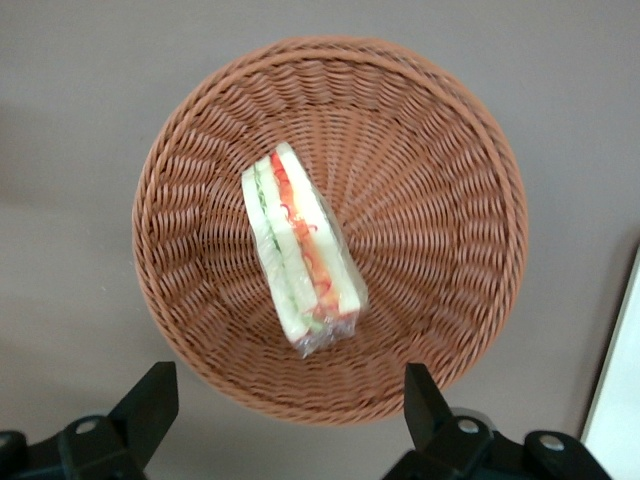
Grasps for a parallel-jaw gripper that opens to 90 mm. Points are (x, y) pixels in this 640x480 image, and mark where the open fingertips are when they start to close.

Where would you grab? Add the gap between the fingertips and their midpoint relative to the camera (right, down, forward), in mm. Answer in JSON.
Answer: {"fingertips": [[253, 298], [358, 236]], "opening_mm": 79, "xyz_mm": [-11, 14, 247]}

